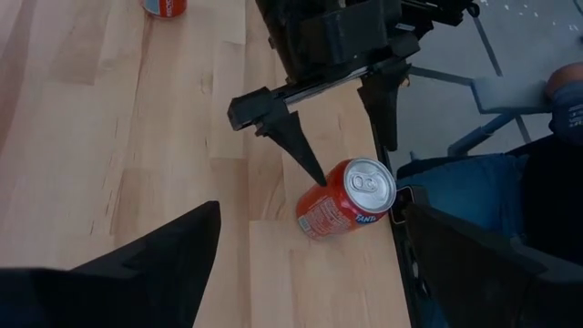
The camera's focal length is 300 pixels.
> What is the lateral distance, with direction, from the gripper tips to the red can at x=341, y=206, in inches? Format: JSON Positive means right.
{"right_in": 1.3}
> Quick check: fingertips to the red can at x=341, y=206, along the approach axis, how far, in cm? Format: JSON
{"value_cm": 14.4}
